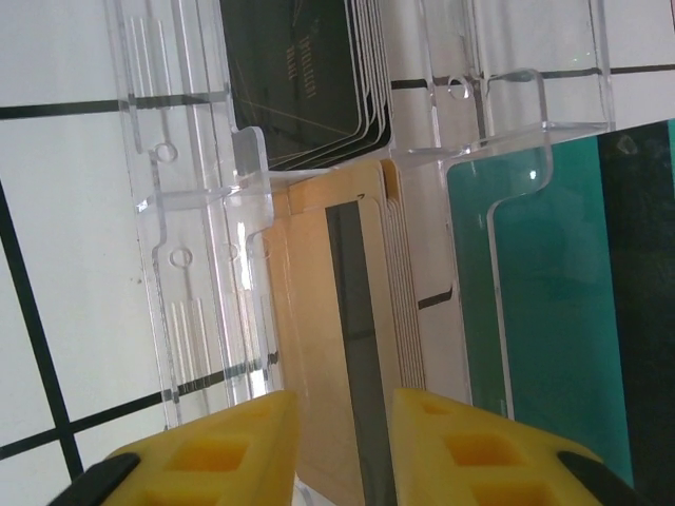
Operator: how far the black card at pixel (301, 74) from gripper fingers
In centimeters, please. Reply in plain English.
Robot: The gap from the gripper tips to the black card at pixel (301, 74) is around 8.0 cm.
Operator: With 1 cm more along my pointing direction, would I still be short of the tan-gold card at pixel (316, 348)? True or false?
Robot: true
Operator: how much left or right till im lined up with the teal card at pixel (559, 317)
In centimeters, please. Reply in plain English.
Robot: With respect to the gripper tips, the lateral displacement of the teal card at pixel (559, 317) is 5.1 cm right.
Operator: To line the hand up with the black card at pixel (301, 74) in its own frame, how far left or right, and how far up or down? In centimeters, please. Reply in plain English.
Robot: The sideways and vertical offset from the gripper's axis to the black card at pixel (301, 74) is 1.1 cm left and 6.7 cm up.
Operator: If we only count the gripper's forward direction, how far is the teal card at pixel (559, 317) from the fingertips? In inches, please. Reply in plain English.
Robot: The axial distance from the jaws to the teal card at pixel (559, 317) is 0.6 in.
